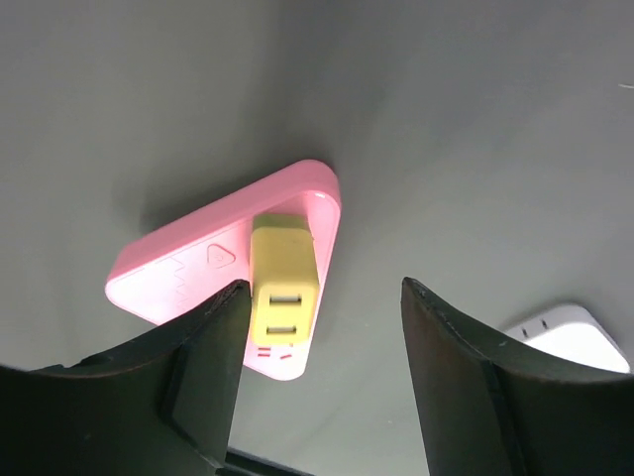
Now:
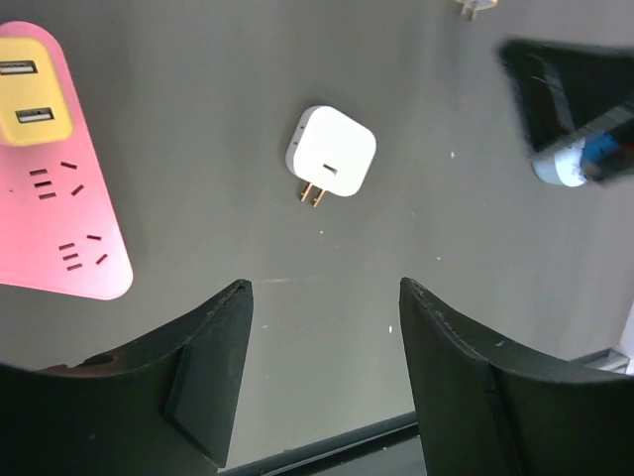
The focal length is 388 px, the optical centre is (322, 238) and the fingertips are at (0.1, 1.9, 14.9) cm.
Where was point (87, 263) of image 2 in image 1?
[274, 356]
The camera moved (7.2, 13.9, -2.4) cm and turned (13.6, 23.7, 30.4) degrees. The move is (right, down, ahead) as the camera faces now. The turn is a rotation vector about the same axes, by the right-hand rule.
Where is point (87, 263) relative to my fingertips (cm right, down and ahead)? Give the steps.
Same point in image 1: (274, 356)
Lens distortion: small
Without the rotation = (274, 356) rotated by (-13.6, -23.7, -30.4) degrees = (199, 544)
Parallax in y = 544 - 263 = 281 px
Pixels from centre = 544 - 238 = 306 px
Depth = (focal length × move down - pixels from centre × move ahead) / parallax = (388 × 13.9 - 306 × (-2.4)) / 281 = (5393.2 - (-734.4)) / 281 = 6127.6 / 281 = 21.8 cm
Right of the camera = (x - centre x) × depth / focal length = (87 - 322) × 21.8 / 388 = -13.2 cm
Down from the camera = (y - centre y) × depth / focal length = (263 - 238) × 21.8 / 388 = 1.4 cm
Offset = (right, down, depth) - fingertips = (-13.2, 1.4, 21.8) - (0.1, 1.9, 14.9) = (-13.3, -0.5, 6.9) cm
Between the fingers? no
